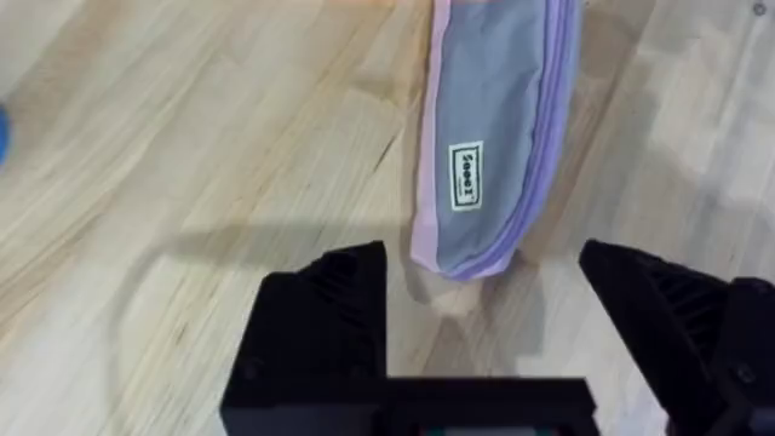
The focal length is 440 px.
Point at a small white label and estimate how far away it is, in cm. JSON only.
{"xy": [464, 151], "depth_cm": 26.1}
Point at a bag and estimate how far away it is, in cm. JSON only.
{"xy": [504, 41], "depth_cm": 24.9}
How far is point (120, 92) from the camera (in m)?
0.294
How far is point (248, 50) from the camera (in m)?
0.311
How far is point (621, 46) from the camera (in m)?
0.358
